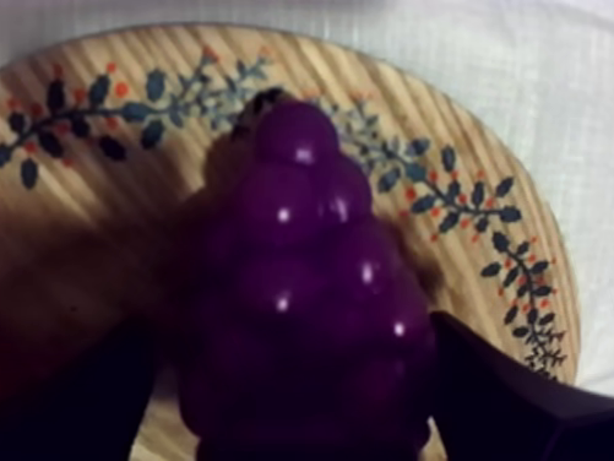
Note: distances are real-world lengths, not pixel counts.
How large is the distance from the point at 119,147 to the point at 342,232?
0.059m

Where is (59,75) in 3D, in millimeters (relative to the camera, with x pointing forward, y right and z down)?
(100, -60, -38)

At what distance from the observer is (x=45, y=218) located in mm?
113

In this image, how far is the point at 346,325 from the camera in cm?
10.3

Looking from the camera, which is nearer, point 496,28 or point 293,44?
point 293,44

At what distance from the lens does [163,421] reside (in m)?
0.148

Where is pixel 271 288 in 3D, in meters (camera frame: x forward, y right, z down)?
(0.101, -0.008, 0.012)

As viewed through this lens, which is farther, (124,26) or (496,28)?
(496,28)

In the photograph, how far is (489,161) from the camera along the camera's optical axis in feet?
0.454

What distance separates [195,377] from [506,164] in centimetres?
11.1

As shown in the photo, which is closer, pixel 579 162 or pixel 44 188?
pixel 44 188

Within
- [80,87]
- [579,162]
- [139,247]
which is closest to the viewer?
[80,87]

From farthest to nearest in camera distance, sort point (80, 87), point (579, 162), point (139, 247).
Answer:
point (579, 162)
point (139, 247)
point (80, 87)

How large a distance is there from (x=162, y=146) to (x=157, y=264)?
34 mm

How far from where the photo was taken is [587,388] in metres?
0.212

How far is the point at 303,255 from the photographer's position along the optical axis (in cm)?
10.4

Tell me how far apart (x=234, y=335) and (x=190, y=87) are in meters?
0.060

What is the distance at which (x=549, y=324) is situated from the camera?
0.170m

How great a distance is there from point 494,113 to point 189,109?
100mm

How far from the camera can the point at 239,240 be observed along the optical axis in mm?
105

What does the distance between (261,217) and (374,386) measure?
0.046m

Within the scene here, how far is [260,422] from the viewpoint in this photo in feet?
0.334

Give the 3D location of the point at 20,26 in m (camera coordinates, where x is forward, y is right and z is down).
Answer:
(0.102, -0.077, -0.056)
